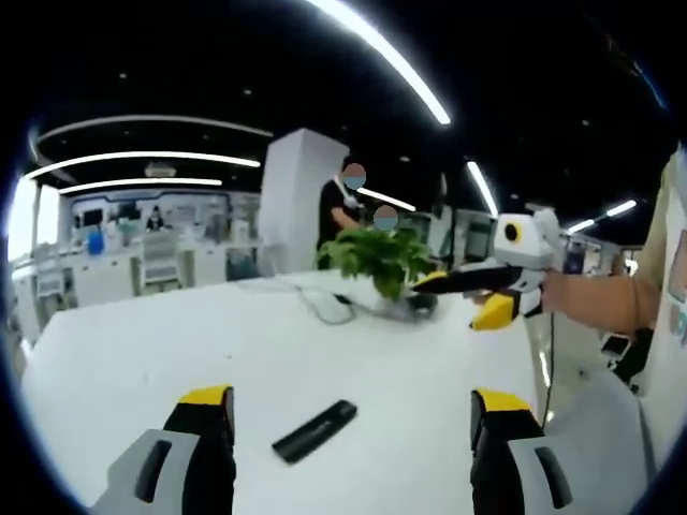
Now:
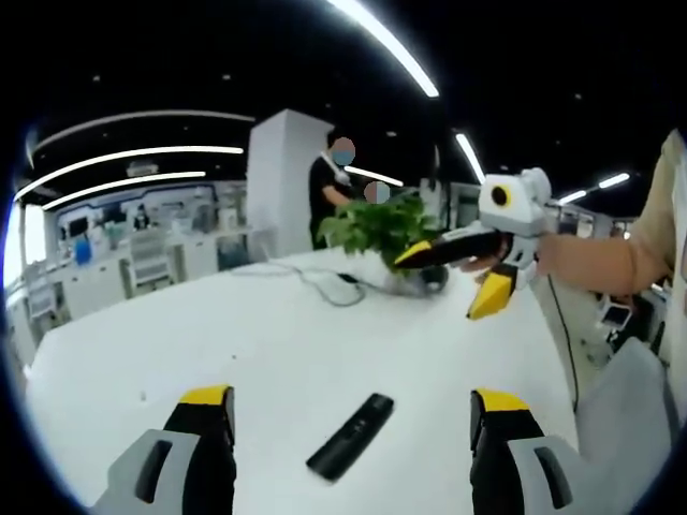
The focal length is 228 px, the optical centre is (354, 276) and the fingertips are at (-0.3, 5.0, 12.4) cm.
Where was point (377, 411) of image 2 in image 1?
[341, 415]
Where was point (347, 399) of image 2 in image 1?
[319, 402]
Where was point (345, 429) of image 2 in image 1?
[310, 425]
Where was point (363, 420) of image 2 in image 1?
[328, 420]
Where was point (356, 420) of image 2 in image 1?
[322, 419]
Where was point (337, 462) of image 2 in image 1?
[301, 450]
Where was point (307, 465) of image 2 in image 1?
[273, 447]
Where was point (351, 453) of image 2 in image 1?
[313, 444]
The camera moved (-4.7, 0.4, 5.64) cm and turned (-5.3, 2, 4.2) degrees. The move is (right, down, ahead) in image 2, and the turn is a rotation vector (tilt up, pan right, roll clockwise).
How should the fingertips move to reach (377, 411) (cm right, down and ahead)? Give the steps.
Same point in image 1: (341, 415)
Lens distortion: too large to triangulate
Depth by eye ~ 26.9 cm
Right of the camera ~ 3.1 cm
Down from the camera ~ 18.3 cm
From the fingertips = (right, down, depth) - fingertips = (3.1, 18.3, 26.9) - (-0.3, 5.0, 12.4) = (3.4, 13.3, 14.5) cm
If I closed now, would that point be between the fingertips? no
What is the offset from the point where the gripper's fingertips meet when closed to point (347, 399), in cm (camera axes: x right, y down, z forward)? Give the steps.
Same point in image 1: (319, 402)
Lens distortion: too large to triangulate
Depth by eye ~ 30.1 cm
Right of the camera ~ -1.1 cm
Down from the camera ~ 18.2 cm
From the fingertips = (right, down, depth) - fingertips = (-1.1, 18.2, 30.1) - (-0.3, 5.0, 12.4) = (-0.8, 13.2, 17.7) cm
If I closed now, would that point be between the fingertips? no
